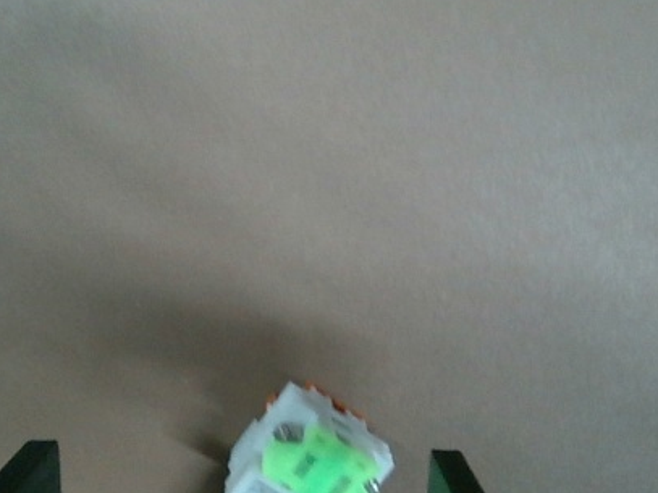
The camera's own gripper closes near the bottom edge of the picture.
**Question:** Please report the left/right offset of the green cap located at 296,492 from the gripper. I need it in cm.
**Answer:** Estimate: 1.4 cm to the right.

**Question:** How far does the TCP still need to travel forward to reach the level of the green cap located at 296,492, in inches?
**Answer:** Close to 0.2 in.

